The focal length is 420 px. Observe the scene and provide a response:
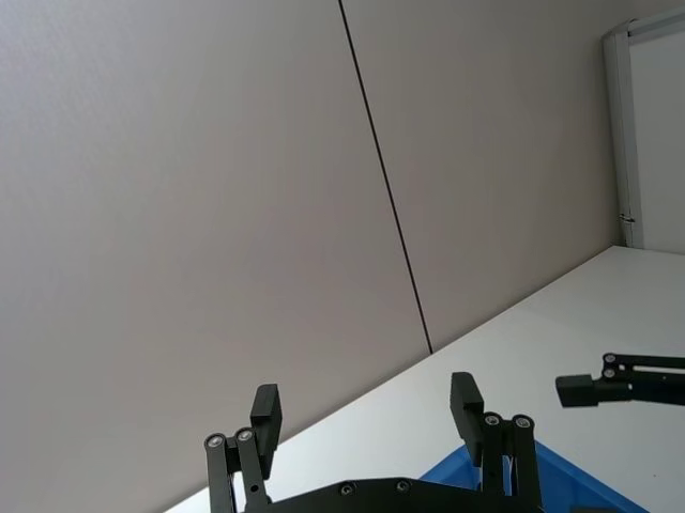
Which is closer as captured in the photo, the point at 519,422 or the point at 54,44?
the point at 519,422

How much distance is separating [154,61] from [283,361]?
1.167 feet

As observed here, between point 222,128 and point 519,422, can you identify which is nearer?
point 519,422

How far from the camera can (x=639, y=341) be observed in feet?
1.66

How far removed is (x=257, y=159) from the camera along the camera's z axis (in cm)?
46.6

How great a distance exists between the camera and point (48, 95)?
37.7cm

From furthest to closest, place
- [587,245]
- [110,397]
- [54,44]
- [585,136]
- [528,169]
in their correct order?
[587,245] > [585,136] > [528,169] > [110,397] > [54,44]

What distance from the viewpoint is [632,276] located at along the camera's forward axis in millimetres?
644

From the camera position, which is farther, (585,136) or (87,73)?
(585,136)

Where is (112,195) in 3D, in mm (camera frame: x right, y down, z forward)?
(-226, -54, 410)

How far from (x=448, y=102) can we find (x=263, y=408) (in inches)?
19.93

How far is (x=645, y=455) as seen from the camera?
37.1 cm

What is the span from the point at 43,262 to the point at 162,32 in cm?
24.8

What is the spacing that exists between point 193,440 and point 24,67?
1.343ft

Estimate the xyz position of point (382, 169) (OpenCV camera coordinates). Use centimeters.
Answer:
(4.9, -10.3, 53.8)

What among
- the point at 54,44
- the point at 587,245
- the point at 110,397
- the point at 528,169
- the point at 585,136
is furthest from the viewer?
the point at 587,245

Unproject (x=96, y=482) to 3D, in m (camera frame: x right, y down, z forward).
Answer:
(-0.260, 0.244, 0.438)

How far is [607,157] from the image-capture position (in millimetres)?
714

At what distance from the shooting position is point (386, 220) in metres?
0.55

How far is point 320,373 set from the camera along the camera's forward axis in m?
0.54

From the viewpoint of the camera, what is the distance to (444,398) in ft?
1.69

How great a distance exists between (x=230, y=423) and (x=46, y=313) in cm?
23.0

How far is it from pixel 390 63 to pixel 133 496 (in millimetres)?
580
